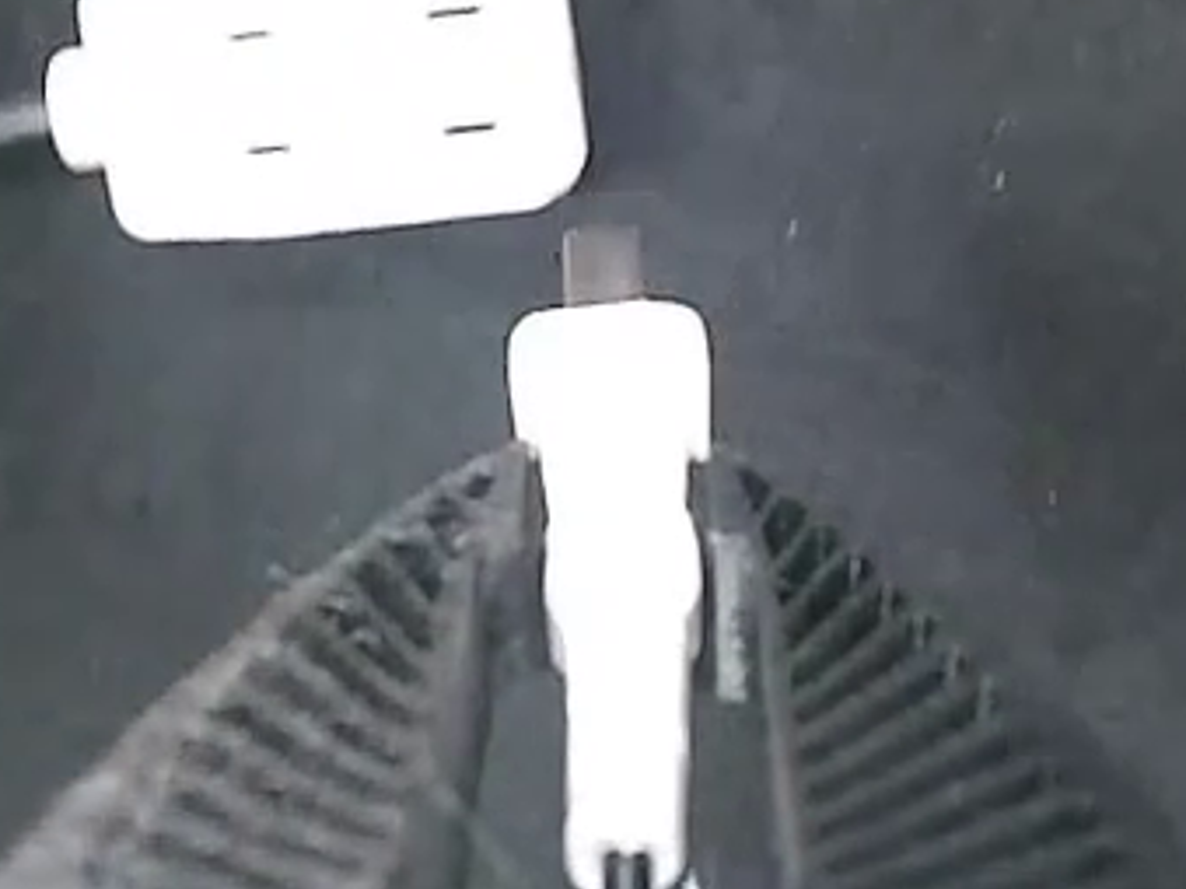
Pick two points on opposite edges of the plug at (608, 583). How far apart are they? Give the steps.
Actual span ≈ 4.8 cm
Edge pixels: (608, 246), (608, 862)
Span in the image = 862 − 246 = 616 px
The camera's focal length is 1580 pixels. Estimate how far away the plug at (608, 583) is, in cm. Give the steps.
Distance from the camera = focal length × actual span ÷ span in the image = 1580 × 4.8 ÷ 616 = 12.3 cm
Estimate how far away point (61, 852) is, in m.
0.08
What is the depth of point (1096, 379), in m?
0.19
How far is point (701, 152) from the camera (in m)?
0.18
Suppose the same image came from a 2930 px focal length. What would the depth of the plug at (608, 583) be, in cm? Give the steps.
Distance from the camera = focal length × actual span ÷ span in the image = 2930 × 4.8 ÷ 616 = 22.8 cm
